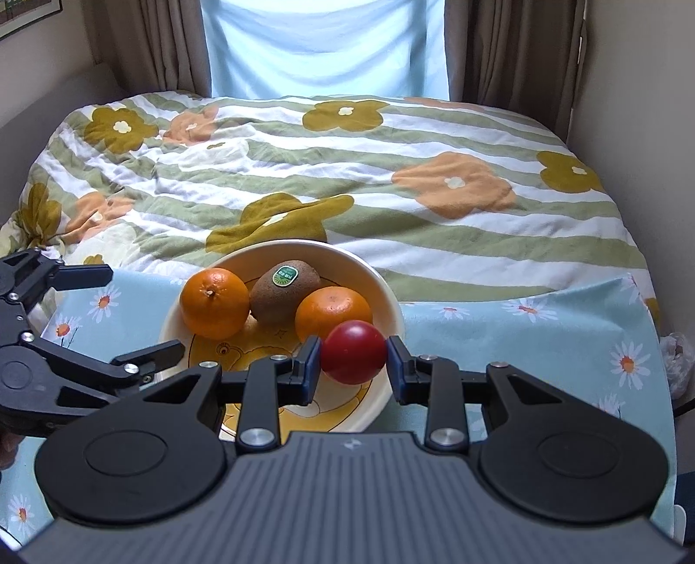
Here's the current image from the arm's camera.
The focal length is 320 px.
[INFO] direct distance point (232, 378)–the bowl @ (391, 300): 17.3 cm.
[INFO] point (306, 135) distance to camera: 89.3 cm.
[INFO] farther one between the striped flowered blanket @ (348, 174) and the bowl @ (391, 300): The striped flowered blanket.
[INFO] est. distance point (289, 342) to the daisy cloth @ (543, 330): 23.0 cm.
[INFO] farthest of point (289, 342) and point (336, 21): Point (336, 21).
